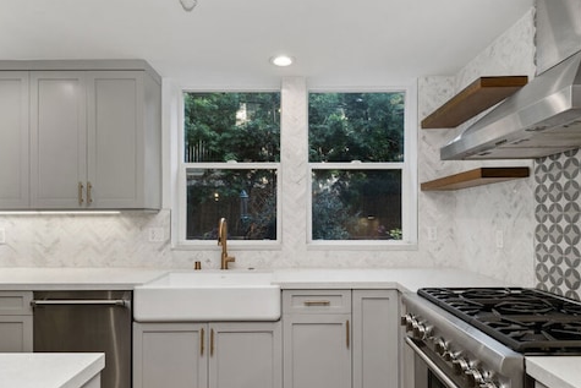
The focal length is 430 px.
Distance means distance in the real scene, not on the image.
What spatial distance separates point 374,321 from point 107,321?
1631mm

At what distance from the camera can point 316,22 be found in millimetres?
2385

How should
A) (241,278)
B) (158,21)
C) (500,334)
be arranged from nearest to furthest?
(500,334)
(158,21)
(241,278)

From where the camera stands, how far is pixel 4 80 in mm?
2960

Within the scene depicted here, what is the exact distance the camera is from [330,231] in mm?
3400

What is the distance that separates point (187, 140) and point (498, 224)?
2.36 meters

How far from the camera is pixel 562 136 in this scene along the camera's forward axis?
159 cm

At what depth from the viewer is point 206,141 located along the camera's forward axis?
3.46 m

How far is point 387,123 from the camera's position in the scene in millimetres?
3461

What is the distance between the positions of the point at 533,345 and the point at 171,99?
293cm

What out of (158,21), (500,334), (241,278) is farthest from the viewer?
(241,278)

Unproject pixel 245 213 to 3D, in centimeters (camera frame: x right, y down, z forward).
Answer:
(-36, 16, 340)

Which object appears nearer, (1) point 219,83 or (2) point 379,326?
(2) point 379,326

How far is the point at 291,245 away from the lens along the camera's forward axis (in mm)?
3267

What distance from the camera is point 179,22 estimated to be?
7.84 feet

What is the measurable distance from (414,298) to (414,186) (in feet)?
4.42

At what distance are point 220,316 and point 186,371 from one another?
1.31 ft

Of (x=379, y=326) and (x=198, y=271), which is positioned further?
(x=198, y=271)

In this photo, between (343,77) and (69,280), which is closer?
(69,280)

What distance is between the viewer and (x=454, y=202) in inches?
128

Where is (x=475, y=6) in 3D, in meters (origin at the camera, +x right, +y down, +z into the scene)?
(0.94, -0.95, 2.22)

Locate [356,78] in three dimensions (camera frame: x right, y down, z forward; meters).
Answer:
(0.50, -0.87, 3.29)

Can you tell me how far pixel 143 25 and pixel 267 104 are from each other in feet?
4.10
